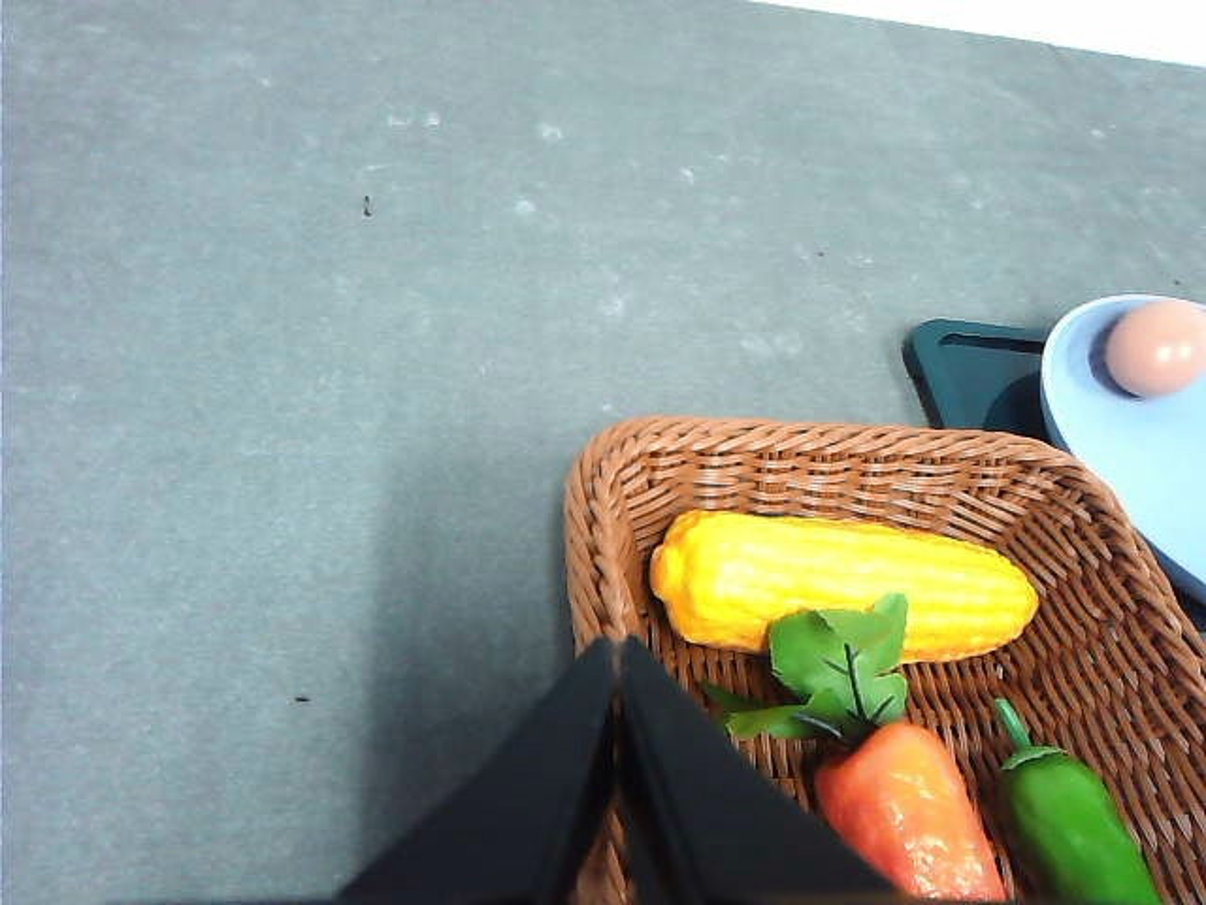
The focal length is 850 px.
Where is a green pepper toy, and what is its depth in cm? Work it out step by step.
Position in the image: (1078, 849)
Endpoints: (1015, 835), (1105, 787)
Apparent size = √((1105 - 1015)² + (835 - 787)²) = 102 px
Real size ≈ 3.0 cm
Distance = focal length × real size / apparent size = 850 × 3.0 / 102 = 25.0 cm
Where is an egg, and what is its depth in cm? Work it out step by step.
Position in the image: (1157, 340)
Endpoints: (1155, 302), (1155, 394)
Apparent size = 394 - 302 = 92 px
Real size ≈ 4.6 cm
Distance = focal length × real size / apparent size = 850 × 4.6 / 92 = 42.5 cm
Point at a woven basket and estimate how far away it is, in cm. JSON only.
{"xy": [1103, 679], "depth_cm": 28.7}
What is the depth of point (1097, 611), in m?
0.296
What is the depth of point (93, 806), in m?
0.244
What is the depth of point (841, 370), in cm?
41.7
